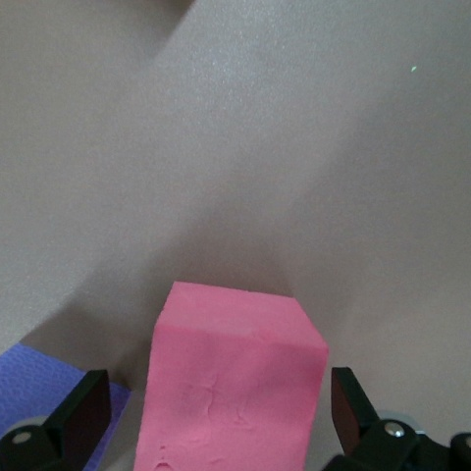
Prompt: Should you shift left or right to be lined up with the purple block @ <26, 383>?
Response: left

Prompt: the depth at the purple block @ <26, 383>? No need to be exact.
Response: 16 cm

